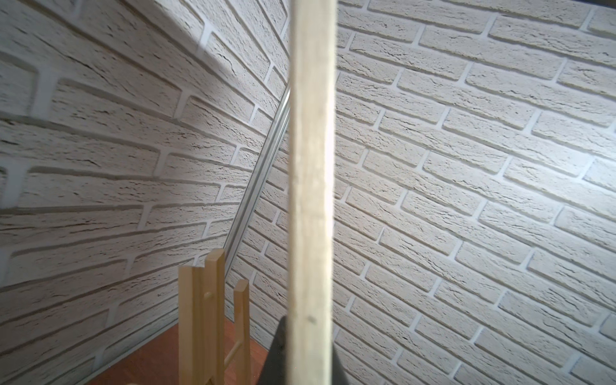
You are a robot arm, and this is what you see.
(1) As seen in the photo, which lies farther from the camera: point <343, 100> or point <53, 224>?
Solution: Point <343, 100> sits farther back.
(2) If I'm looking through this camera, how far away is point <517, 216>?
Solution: Depth: 445 mm.
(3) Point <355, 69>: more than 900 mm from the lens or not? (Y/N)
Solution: N
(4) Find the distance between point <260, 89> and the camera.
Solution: Roughly 475 mm from the viewpoint.
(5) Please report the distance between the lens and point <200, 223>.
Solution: 490 mm or so.
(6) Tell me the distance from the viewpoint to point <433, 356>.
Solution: 501 mm, roughly.
